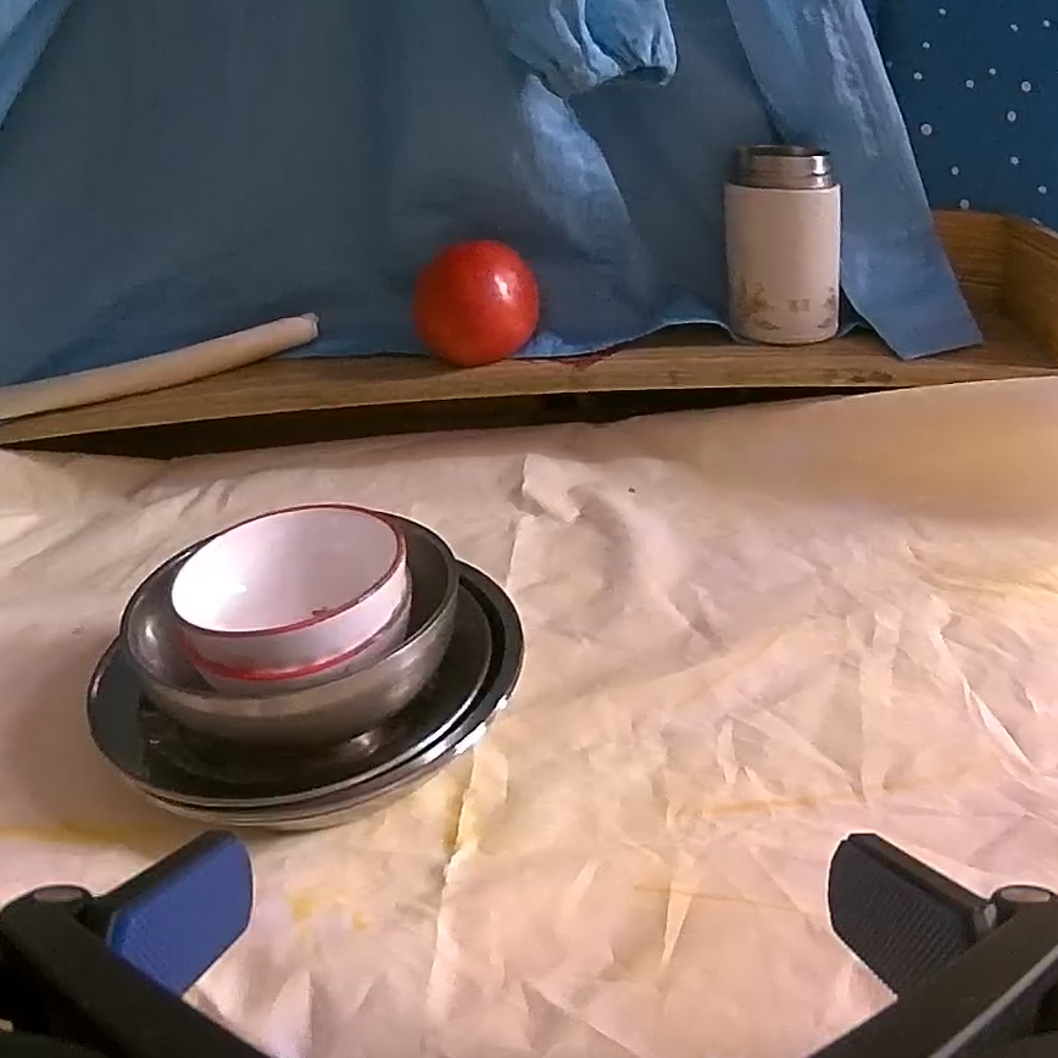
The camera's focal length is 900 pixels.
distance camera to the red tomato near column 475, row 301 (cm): 45
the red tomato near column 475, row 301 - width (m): 0.07
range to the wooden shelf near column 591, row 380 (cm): 47
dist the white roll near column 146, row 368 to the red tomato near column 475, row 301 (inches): 8
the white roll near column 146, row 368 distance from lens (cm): 50
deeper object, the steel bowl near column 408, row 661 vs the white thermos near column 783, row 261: white thermos
